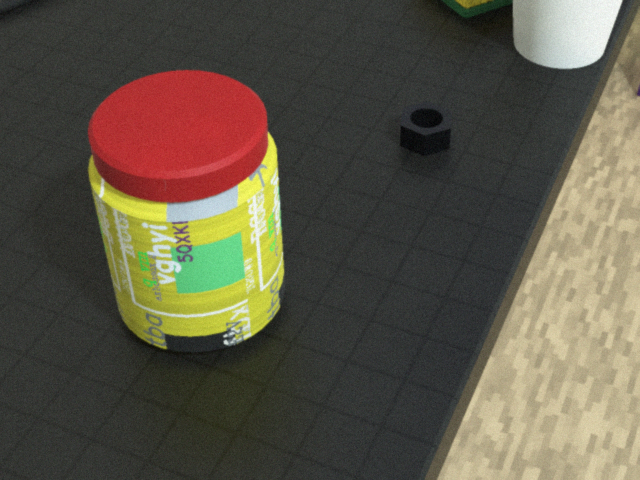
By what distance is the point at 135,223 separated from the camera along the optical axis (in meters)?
0.38

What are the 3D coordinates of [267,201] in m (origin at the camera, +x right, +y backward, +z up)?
(-0.020, -0.396, 0.015)

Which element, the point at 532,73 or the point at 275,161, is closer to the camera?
the point at 275,161

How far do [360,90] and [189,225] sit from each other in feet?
0.72

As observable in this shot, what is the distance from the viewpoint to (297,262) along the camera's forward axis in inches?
18.52

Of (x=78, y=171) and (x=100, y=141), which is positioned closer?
(x=100, y=141)

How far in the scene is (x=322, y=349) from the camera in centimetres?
43.2

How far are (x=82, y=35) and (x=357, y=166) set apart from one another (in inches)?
8.14

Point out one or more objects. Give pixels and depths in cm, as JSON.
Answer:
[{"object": "nut", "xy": [425, 128], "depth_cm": 52.0}]

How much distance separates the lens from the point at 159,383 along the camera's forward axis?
16.55 inches

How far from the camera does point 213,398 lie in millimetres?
414

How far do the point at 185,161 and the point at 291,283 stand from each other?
11.0cm

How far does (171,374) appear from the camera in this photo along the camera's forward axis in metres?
0.42

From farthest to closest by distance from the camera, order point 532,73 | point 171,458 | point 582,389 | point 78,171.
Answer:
point 582,389, point 532,73, point 78,171, point 171,458

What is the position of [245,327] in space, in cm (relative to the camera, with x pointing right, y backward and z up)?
(-3.1, -42.4, -3.6)

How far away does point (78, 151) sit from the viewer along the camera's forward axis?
0.53 meters

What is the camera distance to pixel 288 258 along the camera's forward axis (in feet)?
1.55

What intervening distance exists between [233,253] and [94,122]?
2.83 inches
